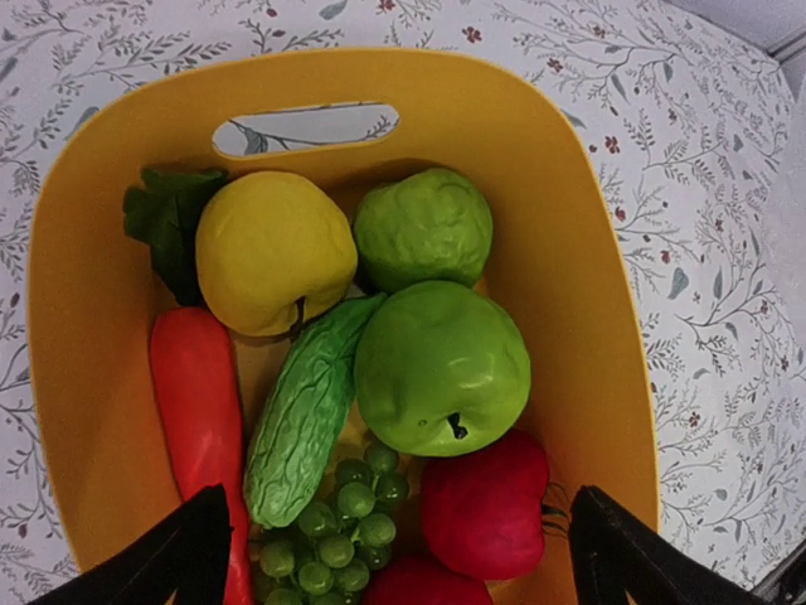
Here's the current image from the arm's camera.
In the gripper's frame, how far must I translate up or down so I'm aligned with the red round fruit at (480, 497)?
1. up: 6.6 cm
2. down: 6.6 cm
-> 2.
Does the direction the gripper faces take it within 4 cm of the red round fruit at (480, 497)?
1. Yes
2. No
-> 2.
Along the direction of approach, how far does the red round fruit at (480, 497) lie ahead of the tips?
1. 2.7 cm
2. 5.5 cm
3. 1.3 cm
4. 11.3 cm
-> 2.
